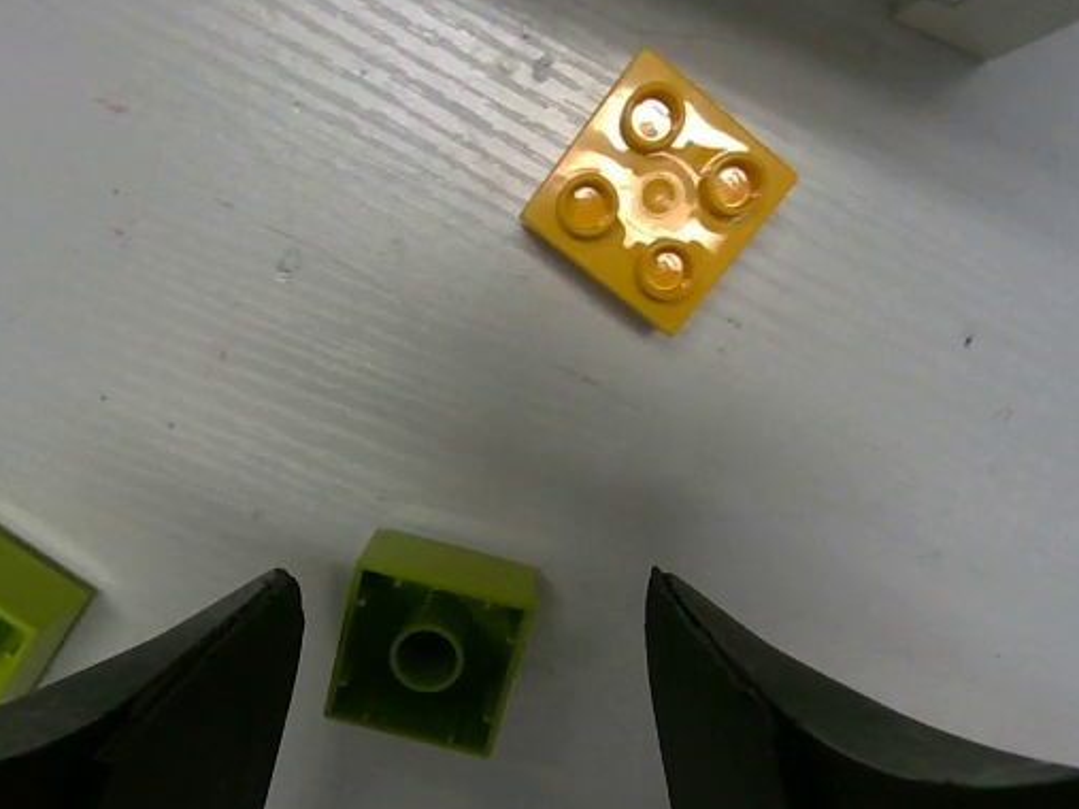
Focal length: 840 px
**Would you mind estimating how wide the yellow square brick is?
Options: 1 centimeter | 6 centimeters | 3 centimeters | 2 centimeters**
3 centimeters

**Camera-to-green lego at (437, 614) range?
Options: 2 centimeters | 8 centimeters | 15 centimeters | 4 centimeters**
15 centimeters

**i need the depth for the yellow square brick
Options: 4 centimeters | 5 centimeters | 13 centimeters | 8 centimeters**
13 centimeters

